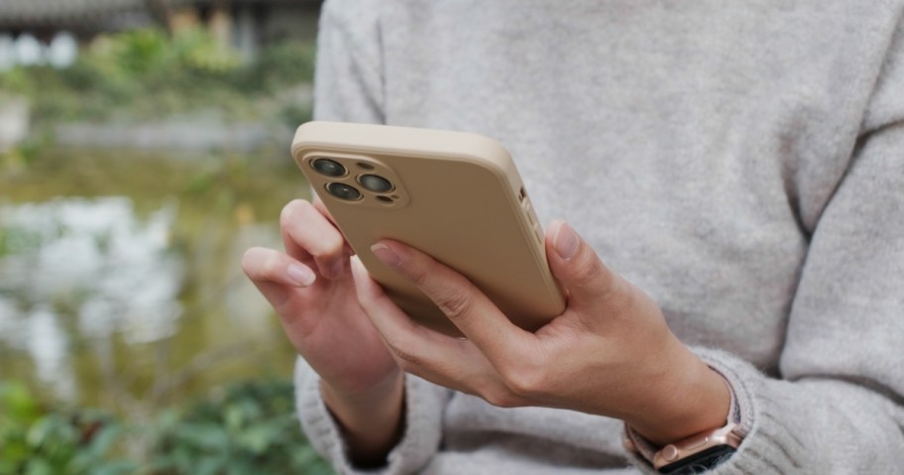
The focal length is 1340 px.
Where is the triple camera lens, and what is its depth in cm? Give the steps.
Pixel: (348, 188)
Opposite edges: (311, 166), (391, 190)
Span in the image = sqrt((391 - 311)^2 + (190 - 166)^2) = 84 px
True span: about 3.0 cm
Depth = focal length * true span / span in the image = 1340 * 3.0 / 84 = 47.9 cm
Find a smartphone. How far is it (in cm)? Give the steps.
Pixel: (434, 212)
Opposite edges: (299, 127), (563, 297)
Span in the image = sqrt((563 - 299)^2 + (297 - 127)^2) = 314 px
True span: about 11.5 cm
Depth = focal length * true span / span in the image = 1340 * 11.5 / 314 = 49.1 cm
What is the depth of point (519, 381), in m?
0.524
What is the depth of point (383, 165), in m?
0.474
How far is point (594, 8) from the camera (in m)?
0.696
